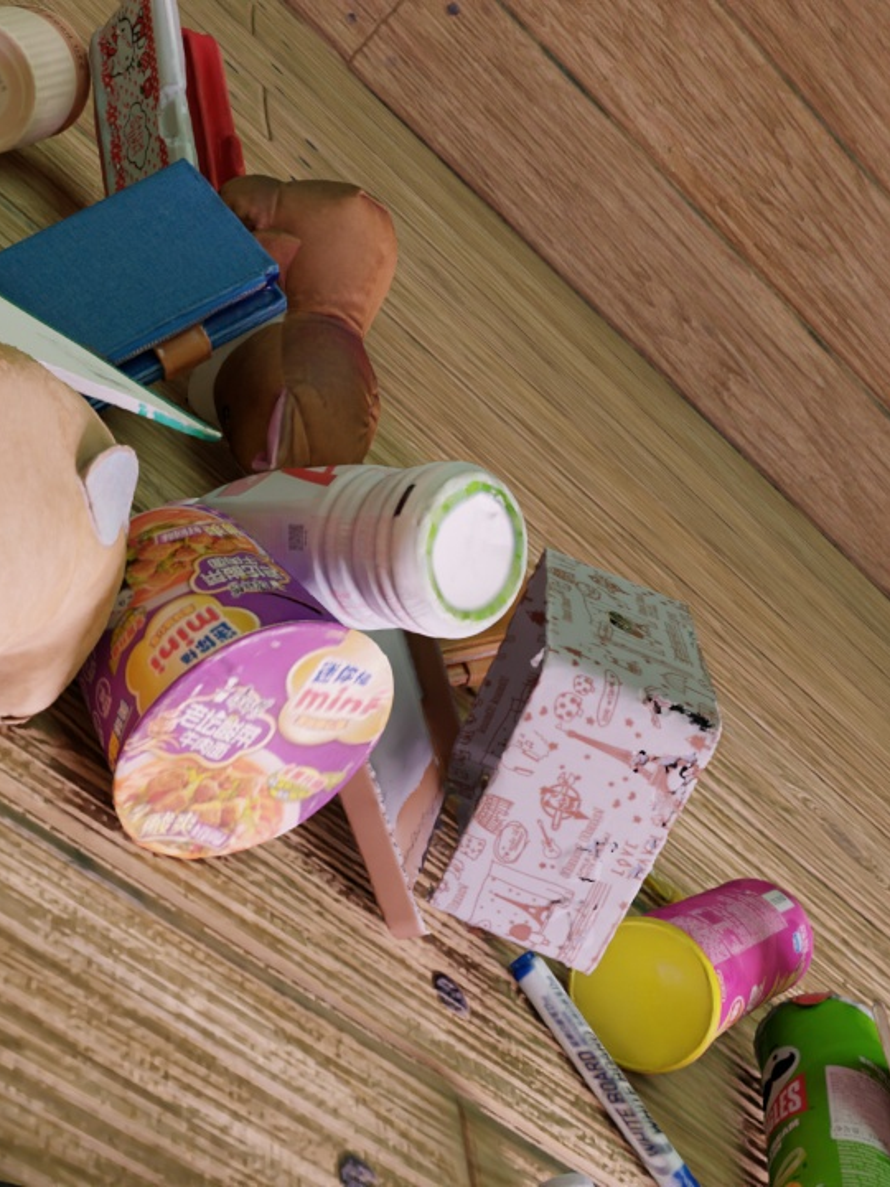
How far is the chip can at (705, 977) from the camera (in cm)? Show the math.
Edge pixels: (597, 1037), (787, 892)
Actual size across the view ≈ 12.4 cm
Apparent size = √((787 - 597)² + (1037 - 892)²) = 239 px
Focal length ≈ 1510 px
Distance from the camera = focal length × actual size / apparent size = 1510 × 12.4 / 239 = 78.3 cm
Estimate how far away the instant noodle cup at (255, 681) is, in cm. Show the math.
Edge pixels: (201, 504), (201, 858)
Actual size across the view ≈ 13.3 cm
Apparent size = 858 - 504 = 354 px
Distance from the camera = focal length × actual size / apparent size = 1510 × 13.3 / 354 = 56.7 cm
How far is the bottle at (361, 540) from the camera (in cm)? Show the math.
Edge pixels: (193, 501), (513, 494)
Actual size across the view ≈ 13.6 cm
Apparent size = √((513 - 193)² + (501 - 494)²) = 320 px
Distance from the camera = focal length × actual size / apparent size = 1510 × 13.6 / 320 = 64.2 cm
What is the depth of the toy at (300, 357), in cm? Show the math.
Edge pixels: (312, 180), (295, 466)
Actual size across the view ≈ 16.4 cm
Apparent size = √((312 - 295)² + (466 - 180)²) = 287 px
Distance from the camera = focal length × actual size / apparent size = 1510 × 16.4 / 287 = 86.3 cm
